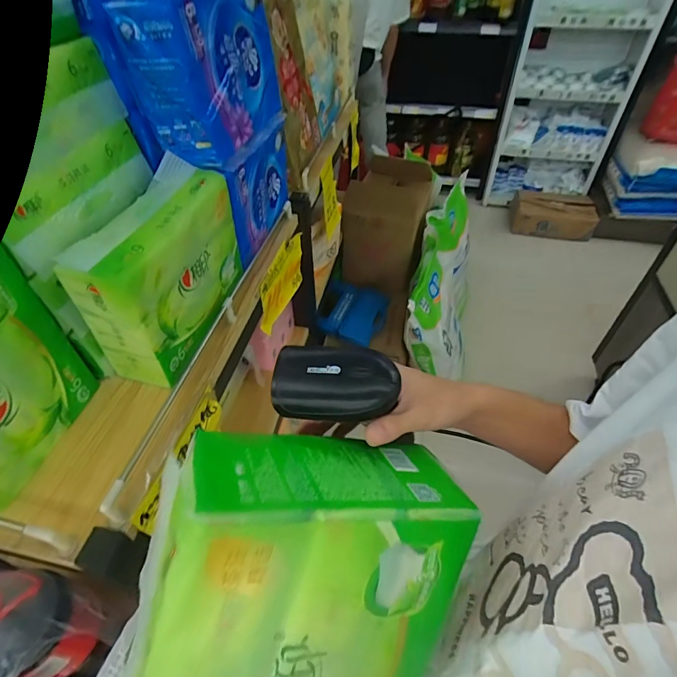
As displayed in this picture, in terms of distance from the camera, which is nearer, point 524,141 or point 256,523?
point 256,523

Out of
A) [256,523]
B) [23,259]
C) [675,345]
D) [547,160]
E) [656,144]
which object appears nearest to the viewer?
[256,523]

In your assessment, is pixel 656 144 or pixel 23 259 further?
pixel 656 144

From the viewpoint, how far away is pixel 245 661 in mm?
257

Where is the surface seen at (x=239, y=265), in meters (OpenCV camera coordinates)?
(-0.174, -0.129, 0.718)

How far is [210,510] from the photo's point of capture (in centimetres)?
22.2

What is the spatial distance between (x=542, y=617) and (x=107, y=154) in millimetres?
681

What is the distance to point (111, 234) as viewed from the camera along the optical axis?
0.518m

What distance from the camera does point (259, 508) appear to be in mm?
234

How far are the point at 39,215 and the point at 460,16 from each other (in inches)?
99.01

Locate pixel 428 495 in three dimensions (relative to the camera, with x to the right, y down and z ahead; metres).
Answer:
(0.066, 0.114, 0.298)

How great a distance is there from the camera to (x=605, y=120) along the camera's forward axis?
2.134 m

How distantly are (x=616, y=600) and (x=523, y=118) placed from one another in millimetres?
2665

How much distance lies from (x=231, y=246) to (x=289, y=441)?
1.508ft

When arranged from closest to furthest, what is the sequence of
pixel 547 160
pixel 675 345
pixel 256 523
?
pixel 256 523
pixel 675 345
pixel 547 160

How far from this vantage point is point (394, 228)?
136.8cm

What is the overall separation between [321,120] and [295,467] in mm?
1053

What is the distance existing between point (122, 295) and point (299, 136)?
0.639m

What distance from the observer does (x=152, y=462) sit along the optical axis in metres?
0.528

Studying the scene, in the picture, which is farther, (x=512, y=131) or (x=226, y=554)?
(x=512, y=131)

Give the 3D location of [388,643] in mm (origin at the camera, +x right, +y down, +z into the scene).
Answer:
(36, 218, 292)

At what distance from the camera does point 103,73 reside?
54.2 cm

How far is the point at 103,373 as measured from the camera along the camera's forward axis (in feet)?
1.987
